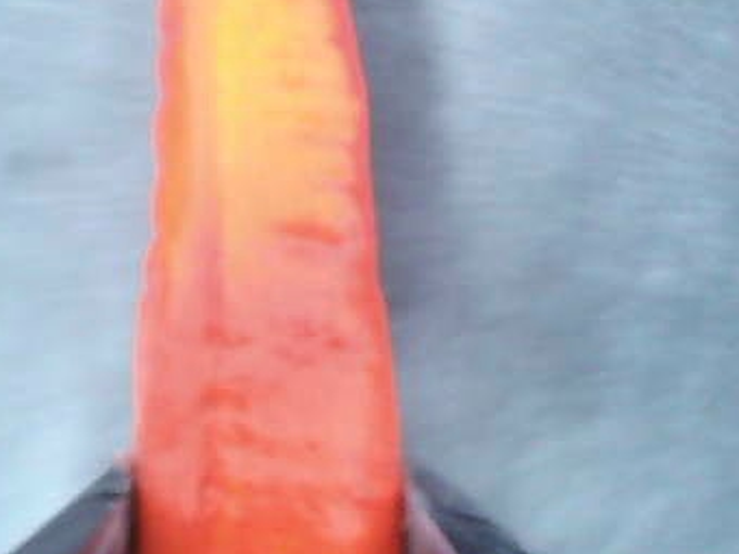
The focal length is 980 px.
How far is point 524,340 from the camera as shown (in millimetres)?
166

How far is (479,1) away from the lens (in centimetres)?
16.6

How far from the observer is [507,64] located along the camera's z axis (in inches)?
6.53

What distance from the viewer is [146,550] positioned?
0.372 ft

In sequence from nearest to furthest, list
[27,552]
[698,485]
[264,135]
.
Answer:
[27,552], [264,135], [698,485]

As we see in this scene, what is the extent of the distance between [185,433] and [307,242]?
0.027 metres

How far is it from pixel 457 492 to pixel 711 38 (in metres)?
0.084

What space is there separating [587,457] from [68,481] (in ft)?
0.292

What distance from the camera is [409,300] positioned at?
0.167 meters

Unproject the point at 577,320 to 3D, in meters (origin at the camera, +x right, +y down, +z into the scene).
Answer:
(0.034, 0.007, 0.166)

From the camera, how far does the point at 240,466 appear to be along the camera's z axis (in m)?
0.110

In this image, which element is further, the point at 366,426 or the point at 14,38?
the point at 14,38

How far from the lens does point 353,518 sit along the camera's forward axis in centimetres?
11.2

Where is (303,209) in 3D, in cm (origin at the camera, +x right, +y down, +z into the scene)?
(-0.8, -0.8, 12.0)

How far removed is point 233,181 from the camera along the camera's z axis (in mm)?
119

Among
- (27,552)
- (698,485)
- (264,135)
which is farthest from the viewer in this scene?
(698,485)

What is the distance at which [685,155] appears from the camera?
0.542ft

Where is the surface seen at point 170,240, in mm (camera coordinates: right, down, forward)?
(-25, -5, 123)

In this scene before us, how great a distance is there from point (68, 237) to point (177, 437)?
67 mm

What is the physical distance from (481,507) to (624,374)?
3.2 cm

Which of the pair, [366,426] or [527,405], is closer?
[366,426]

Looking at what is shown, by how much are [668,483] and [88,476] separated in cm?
9.8

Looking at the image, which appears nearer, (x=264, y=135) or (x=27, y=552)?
(x=27, y=552)
